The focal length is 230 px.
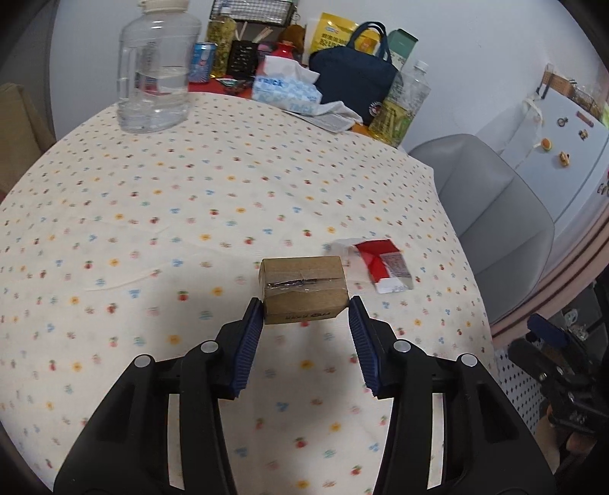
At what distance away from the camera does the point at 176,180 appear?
210mm

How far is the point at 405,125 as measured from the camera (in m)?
0.456

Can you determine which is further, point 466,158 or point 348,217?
point 466,158

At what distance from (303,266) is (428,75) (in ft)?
3.247

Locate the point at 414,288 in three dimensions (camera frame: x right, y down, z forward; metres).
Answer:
(0.114, 0.046, 0.220)

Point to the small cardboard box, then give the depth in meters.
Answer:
(302,287), 0.122 meters

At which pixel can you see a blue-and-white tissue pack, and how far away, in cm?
[286, 91], 38.8 cm

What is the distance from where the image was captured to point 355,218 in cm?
26.0

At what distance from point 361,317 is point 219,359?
0.063m

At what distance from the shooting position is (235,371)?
6.9 centimetres

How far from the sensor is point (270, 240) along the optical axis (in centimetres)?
20.0

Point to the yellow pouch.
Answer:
[335,34]

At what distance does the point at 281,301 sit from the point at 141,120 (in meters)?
0.317

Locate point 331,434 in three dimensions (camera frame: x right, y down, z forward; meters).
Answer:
(0.017, 0.123, 0.113)

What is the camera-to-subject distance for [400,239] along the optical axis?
264 millimetres

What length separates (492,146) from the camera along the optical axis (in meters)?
0.793

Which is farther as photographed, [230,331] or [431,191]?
[431,191]

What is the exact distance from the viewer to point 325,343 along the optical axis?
15.6 centimetres

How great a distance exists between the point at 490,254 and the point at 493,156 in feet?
0.894

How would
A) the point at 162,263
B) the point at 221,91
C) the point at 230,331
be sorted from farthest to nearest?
the point at 221,91 > the point at 162,263 > the point at 230,331
